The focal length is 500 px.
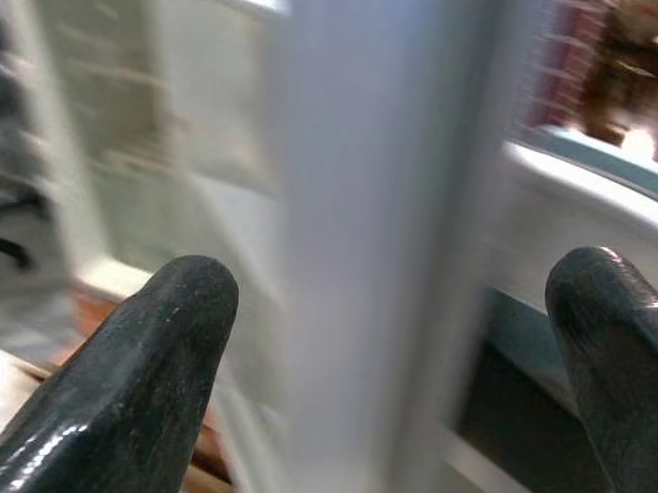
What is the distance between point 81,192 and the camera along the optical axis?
89.8 cm

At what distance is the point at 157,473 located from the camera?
70 mm

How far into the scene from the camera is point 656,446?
6.5 cm

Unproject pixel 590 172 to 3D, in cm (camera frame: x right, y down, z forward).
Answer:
(17.6, -5.0, 32.6)

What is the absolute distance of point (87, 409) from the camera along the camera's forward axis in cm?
5.8

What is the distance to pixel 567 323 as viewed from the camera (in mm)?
89

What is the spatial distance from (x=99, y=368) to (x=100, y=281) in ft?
3.235

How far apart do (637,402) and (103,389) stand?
73 mm

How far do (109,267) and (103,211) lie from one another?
0.372 ft

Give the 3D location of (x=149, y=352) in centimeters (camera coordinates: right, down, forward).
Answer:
(-2.4, 1.4, 6.7)

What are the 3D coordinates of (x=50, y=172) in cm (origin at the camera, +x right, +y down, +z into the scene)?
(-46.9, -12.5, 86.0)

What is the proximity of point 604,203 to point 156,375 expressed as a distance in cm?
32.3

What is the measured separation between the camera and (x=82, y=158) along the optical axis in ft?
2.902

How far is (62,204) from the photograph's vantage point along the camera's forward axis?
0.880 meters

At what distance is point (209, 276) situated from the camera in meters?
0.094

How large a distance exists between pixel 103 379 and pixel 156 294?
0.069 ft

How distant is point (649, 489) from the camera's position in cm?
6.7

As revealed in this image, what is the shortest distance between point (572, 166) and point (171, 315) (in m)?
0.319
